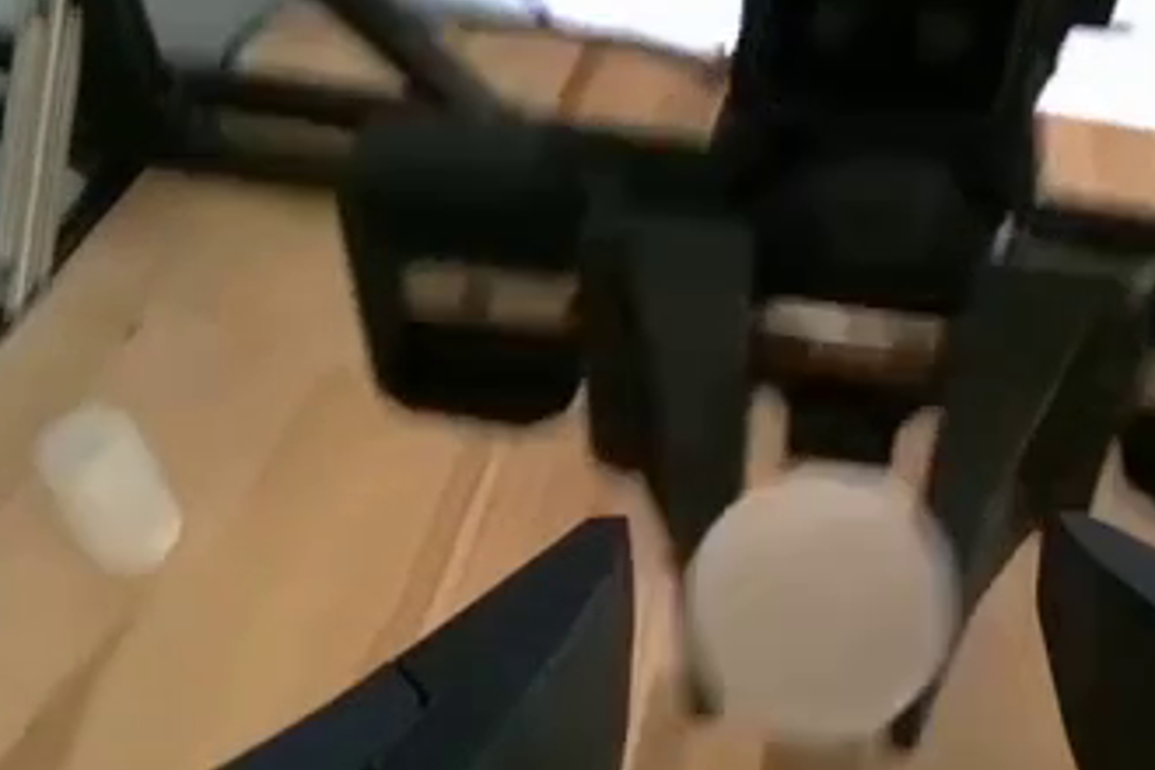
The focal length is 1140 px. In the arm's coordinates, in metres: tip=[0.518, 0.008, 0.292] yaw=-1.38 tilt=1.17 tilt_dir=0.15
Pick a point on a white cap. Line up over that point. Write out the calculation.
White cap: pixel (113, 502)
Spot straight below the gripper: (851, 573)
Gap right in the image: about -0.211 m
Gap up in the image: about 0.181 m
Image right, in the arm's axes = (cos(yaw), sin(yaw)) = (cos(-1.38), sin(-1.38)) = (0.190, -0.982)
Image up, in the arm's axes = (-sin(yaw), cos(yaw)) = (0.982, 0.190)
Move = gap right * image right + gap up * image up = -0.211 * (0.190, -0.982) + 0.181 * (0.982, 0.190) = (0.138, 0.242) m
Target = tip + move = (0.518, 0.008) + (0.138, 0.242) = (0.656, 0.250) m
Distance to move = sqrt(0.138^2 + 0.242^2) = 0.279 m
Lined up before the move (within 0.02 m)? 0.279 >= 0.02, so no
